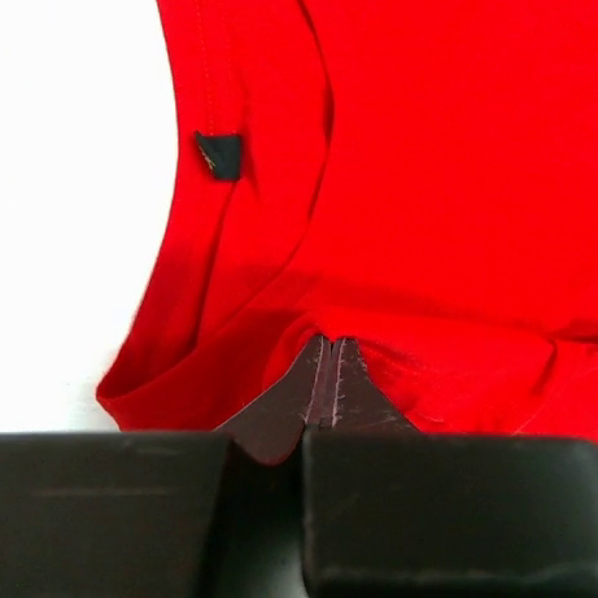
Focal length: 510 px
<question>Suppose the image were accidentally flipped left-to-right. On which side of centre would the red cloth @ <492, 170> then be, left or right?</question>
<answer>left</answer>
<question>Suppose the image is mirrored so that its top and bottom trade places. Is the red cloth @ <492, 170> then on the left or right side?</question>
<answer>right</answer>
